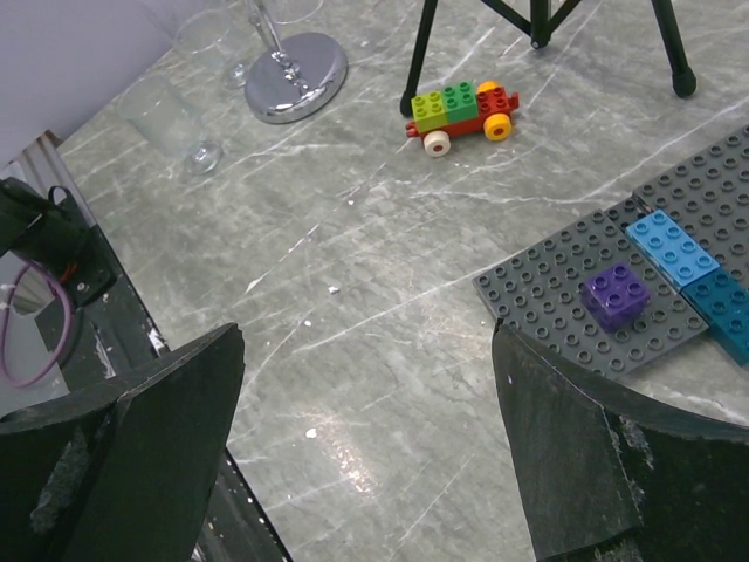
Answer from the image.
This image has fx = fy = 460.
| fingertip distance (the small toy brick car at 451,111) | 14.6 inches |
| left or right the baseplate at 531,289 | right |
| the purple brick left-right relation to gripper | right |
